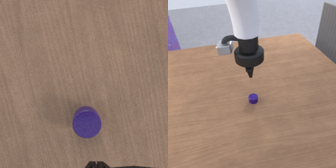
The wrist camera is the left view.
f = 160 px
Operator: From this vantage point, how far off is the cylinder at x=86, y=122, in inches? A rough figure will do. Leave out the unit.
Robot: 7
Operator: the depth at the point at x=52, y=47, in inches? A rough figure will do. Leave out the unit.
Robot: 7
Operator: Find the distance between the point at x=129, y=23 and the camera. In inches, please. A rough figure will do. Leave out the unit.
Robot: 7
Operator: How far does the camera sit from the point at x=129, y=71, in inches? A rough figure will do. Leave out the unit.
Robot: 8
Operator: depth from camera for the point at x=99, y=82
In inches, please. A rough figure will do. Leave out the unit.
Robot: 8
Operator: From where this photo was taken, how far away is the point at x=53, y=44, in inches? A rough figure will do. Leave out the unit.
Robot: 7
